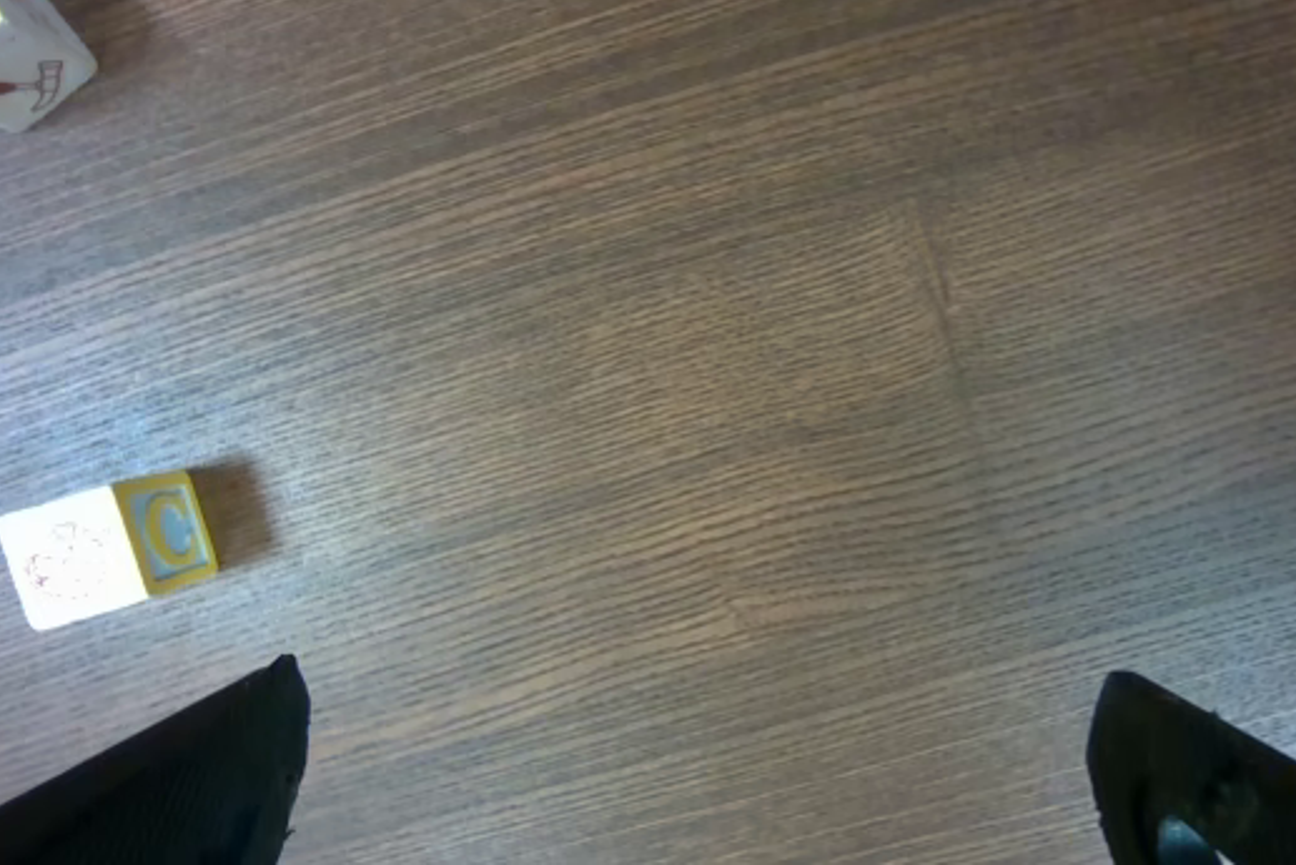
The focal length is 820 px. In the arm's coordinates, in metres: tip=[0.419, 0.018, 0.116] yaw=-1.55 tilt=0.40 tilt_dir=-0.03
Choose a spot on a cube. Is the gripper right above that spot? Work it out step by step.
Cube: at (109, 547)
Where the gripper would land: (691, 527)
Gap right in the image ≈ -0.140 m
Gap up in the image ≈ -0.001 m
Image right, in the arm's axes = (cos(yaw), sin(yaw)) = (cos(-1.55), sin(-1.55)) = (0.021, -1.000)
Image up, in the arm's axes = (-sin(yaw), cos(yaw)) = (1.000, 0.021)
Move = gap right × image right + gap up × image up = -0.140 × (0.021, -1.000) + (-0.001) × (1.000, 0.021) = (-0.004, 0.140) m
Goal = tip + move = (0.419, 0.018) + (-0.004, 0.140) = (0.415, 0.158) m
Distance to move = √((-0.004)² + 0.140²) = 0.140 m
Lined up (within 0.02 m)? 0.140 ≥ 0.02, so no
